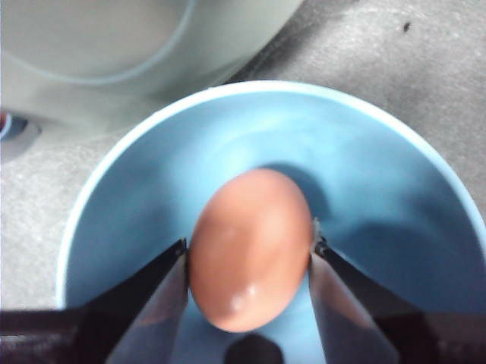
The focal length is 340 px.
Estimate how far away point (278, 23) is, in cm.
11.5
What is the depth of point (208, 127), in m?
0.111
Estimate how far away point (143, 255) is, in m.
0.131
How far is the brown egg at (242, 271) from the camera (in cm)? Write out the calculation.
Actual size ≈ 5.7 cm
Edges: (223, 329), (276, 171)
Size in the image = √((276 - 223)² + (329 - 171)²) = 167 px
Depth = focal length · actual size / size in the image = 340 · 5.7 / 167 = 11.6 cm
